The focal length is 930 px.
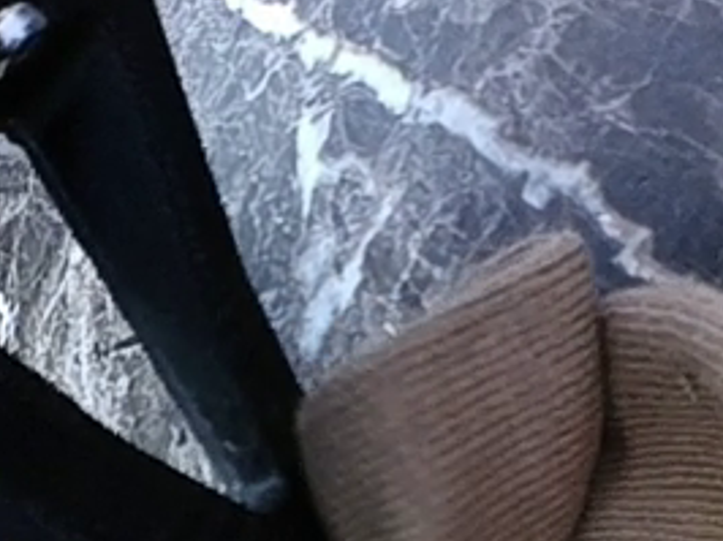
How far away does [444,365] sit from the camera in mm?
80

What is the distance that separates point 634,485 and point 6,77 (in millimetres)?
69

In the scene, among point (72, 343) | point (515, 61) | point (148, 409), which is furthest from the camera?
point (72, 343)

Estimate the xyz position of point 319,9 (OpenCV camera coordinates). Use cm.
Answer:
(-0.7, -4.6, 16.1)

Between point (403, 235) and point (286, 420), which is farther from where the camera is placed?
point (403, 235)

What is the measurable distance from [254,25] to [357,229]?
0.063m

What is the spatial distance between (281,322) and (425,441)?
66 mm

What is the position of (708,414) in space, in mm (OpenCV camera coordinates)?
(31, 12, 78)

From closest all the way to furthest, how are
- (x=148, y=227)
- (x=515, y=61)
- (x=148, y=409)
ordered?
(x=148, y=227)
(x=515, y=61)
(x=148, y=409)

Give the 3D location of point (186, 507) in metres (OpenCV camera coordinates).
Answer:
(-0.015, 0.020, 0.075)

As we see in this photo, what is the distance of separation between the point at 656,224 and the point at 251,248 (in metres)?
0.078

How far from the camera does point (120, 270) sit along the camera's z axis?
0.089 meters

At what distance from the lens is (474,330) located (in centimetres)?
8.1

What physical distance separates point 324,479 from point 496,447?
16 millimetres

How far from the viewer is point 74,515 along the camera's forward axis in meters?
0.066

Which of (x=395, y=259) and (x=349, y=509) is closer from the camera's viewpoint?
(x=349, y=509)

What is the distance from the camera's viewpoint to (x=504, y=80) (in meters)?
0.120

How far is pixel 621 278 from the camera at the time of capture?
0.319 feet

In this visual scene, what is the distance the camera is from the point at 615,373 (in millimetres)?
86

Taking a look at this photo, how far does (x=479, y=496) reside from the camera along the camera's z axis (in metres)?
0.080

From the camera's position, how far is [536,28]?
0.118 metres

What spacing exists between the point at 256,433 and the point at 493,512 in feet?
0.077

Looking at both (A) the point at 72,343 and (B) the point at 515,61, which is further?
(A) the point at 72,343
